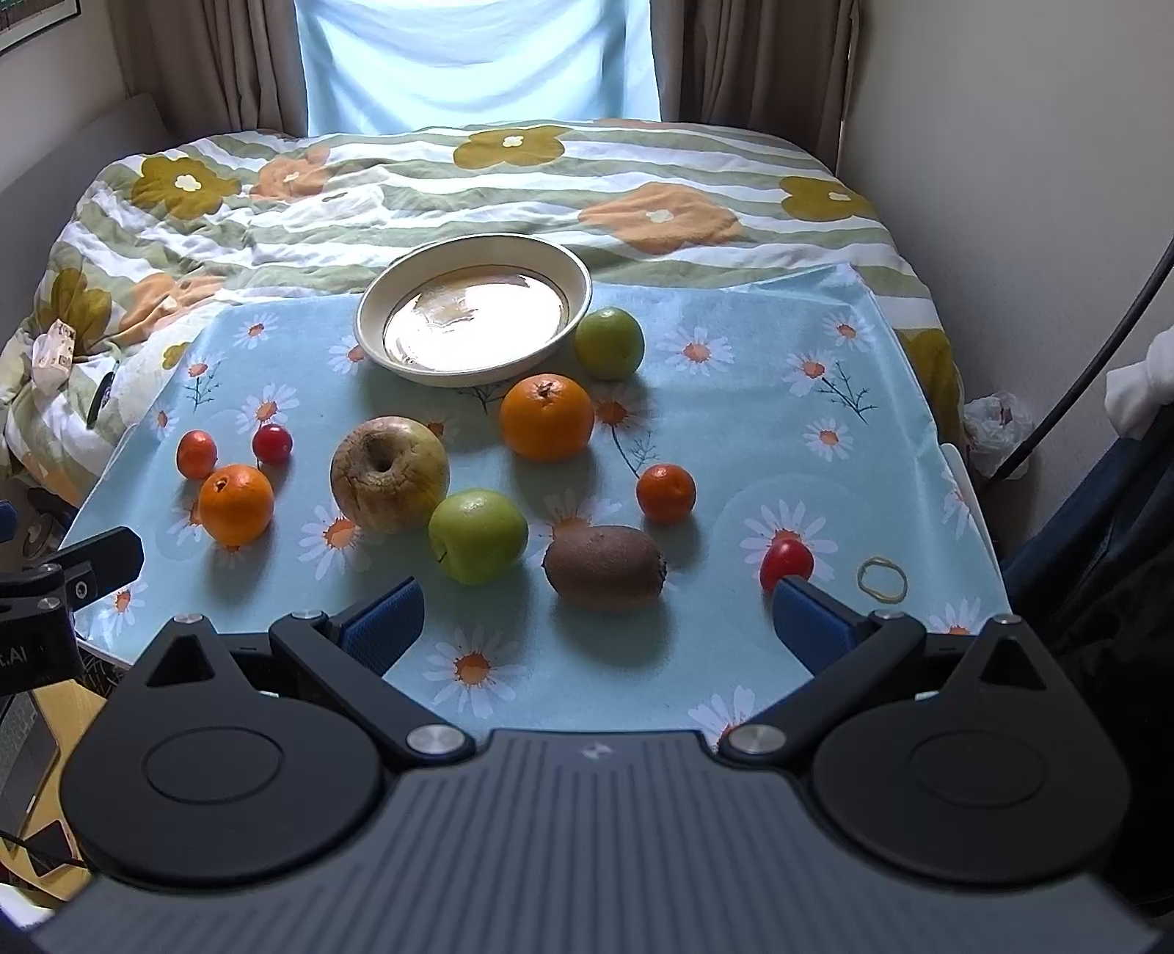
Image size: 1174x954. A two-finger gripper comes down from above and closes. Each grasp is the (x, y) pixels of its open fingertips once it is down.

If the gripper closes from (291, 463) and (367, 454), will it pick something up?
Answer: No

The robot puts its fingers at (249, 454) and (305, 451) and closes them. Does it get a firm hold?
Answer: Yes

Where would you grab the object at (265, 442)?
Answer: [[250, 471], [302, 432]]

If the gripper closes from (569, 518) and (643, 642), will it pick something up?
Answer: Yes

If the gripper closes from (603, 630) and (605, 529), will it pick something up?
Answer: Yes

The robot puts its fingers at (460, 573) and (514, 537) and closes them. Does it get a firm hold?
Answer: No

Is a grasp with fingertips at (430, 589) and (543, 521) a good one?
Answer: Yes

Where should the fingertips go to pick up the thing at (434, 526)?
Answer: [[423, 568], [543, 525]]

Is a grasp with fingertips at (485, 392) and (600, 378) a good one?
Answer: No

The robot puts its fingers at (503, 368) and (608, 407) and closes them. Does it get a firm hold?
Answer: No

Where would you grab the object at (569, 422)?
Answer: [[484, 432], [608, 420]]

